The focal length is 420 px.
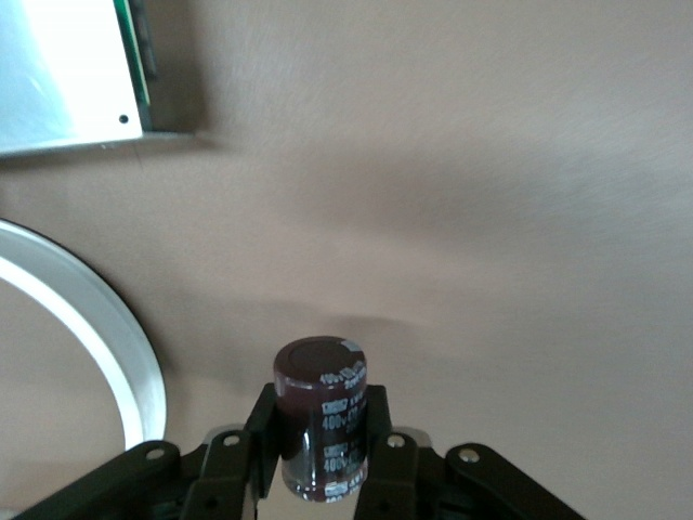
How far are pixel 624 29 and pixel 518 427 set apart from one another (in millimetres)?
165

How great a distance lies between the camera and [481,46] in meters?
0.15

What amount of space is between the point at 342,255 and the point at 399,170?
40 mm

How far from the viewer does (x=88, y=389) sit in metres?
0.19

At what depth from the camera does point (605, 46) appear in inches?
5.75

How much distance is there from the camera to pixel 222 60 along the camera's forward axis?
0.489ft

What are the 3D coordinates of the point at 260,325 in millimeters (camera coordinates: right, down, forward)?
(-39, 26, 181)

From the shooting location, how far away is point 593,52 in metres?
0.15

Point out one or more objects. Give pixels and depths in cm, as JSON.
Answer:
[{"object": "upright dark electrolytic capacitor", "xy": [321, 380], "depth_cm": 12.5}, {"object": "metal plate", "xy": [61, 70], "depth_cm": 11.7}]

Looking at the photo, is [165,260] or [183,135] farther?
[165,260]

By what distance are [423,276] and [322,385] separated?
69mm

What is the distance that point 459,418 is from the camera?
0.632 ft

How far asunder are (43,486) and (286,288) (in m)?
0.17

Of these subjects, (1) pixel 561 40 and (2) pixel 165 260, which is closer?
(1) pixel 561 40

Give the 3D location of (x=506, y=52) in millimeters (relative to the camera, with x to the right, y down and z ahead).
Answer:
(55, -75, 147)

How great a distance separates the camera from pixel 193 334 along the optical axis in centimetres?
18.2

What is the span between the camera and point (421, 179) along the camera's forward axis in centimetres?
16.1

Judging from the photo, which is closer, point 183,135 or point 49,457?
point 183,135
